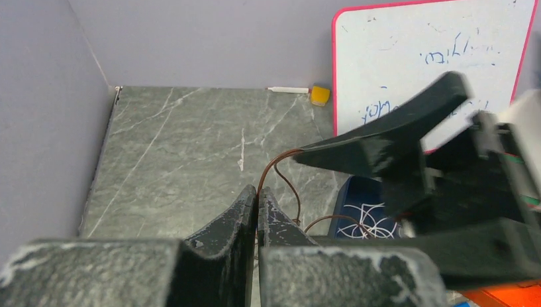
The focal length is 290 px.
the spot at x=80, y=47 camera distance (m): 0.549
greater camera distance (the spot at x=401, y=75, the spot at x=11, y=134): spot at x=401, y=75
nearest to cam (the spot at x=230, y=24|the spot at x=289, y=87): spot at x=230, y=24
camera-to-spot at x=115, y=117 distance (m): 0.619
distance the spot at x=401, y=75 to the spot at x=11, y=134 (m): 0.622
